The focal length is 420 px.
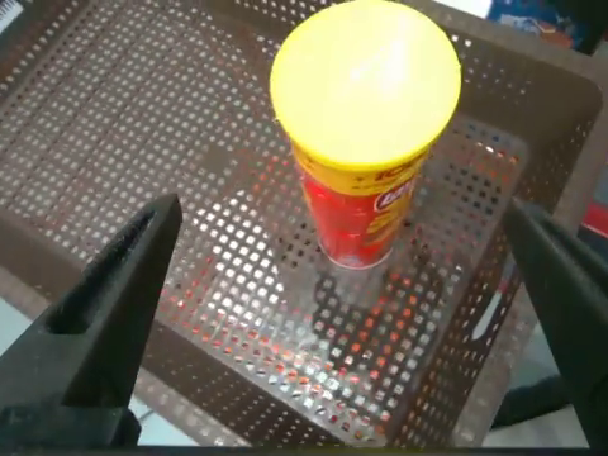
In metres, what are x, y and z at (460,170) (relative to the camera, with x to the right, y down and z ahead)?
(0.131, -0.048, 0.346)

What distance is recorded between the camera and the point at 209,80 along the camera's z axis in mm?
399

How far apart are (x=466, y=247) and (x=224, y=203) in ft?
0.670

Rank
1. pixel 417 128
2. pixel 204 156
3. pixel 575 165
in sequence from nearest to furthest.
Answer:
pixel 417 128 → pixel 575 165 → pixel 204 156

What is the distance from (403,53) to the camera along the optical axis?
144 millimetres

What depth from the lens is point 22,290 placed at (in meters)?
0.276

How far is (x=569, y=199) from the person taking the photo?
26.5 centimetres

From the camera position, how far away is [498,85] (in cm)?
32.1

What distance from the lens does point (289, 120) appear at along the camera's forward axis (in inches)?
5.66

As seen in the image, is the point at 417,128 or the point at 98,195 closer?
the point at 417,128

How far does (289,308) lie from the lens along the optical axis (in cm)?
32.9

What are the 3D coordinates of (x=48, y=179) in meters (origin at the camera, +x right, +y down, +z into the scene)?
(-0.235, -0.045, 0.382)

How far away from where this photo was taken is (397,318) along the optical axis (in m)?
0.319

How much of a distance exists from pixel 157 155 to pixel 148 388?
214 millimetres

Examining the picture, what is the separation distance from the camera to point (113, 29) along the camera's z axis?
427mm

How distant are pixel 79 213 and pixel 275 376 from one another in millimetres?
226

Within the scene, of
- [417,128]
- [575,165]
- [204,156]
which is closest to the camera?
[417,128]

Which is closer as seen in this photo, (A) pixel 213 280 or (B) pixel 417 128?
(B) pixel 417 128

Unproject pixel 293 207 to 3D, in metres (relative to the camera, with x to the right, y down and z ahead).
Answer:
(-0.009, -0.018, 0.353)

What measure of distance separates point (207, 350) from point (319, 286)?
102 mm

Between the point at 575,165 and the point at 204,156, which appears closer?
the point at 575,165

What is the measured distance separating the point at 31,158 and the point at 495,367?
42.4cm

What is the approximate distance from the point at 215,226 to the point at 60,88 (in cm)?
22.1
